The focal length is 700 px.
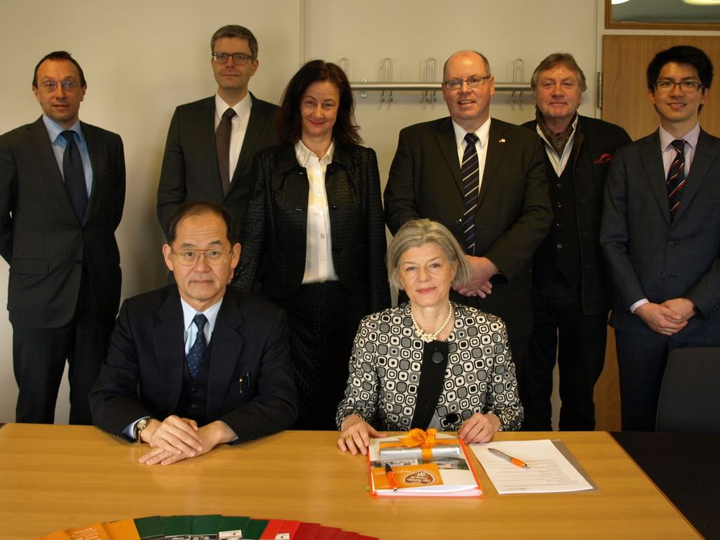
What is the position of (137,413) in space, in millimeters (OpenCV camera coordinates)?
(-590, 379, 1875)

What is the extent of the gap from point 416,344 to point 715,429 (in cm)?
91

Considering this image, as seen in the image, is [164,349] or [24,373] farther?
[24,373]

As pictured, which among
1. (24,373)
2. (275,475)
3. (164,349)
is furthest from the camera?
(24,373)

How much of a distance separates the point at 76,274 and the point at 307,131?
121 cm

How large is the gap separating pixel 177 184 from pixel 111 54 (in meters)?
1.15

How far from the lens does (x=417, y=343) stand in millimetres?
2113

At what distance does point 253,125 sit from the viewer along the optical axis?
338cm

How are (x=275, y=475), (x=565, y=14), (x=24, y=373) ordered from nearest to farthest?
(x=275, y=475) → (x=24, y=373) → (x=565, y=14)

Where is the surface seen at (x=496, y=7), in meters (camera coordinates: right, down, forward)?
(0.78, -1.50, 4.03)

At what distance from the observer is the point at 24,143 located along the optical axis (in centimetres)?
312

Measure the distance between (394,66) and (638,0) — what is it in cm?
149

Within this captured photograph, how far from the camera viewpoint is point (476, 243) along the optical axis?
284 cm

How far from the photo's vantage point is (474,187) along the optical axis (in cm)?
288

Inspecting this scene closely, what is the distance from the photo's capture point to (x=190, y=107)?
3.45 m

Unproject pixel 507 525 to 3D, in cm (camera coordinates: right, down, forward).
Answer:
(29, 51, 140)

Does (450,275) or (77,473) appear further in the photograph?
(450,275)

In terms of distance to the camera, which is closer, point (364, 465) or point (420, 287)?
point (364, 465)

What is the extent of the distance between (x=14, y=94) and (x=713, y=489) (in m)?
3.96

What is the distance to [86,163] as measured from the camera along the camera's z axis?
3.25 m

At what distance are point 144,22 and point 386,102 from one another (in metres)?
1.42

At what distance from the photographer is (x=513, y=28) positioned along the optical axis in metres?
4.03

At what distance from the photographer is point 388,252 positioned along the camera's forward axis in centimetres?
228
